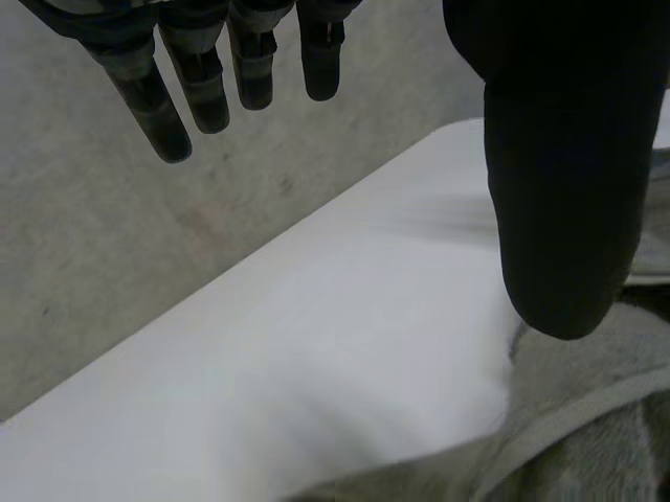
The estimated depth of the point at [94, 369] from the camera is 23.0 inches.
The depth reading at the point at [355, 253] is 21.9 inches.
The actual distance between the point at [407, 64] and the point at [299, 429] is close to 31.6 inches.
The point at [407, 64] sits 34.6 inches from the camera.
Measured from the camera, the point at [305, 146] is 30.3 inches away.
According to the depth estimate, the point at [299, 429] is 12.7 inches from the camera.
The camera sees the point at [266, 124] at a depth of 28.4 inches.
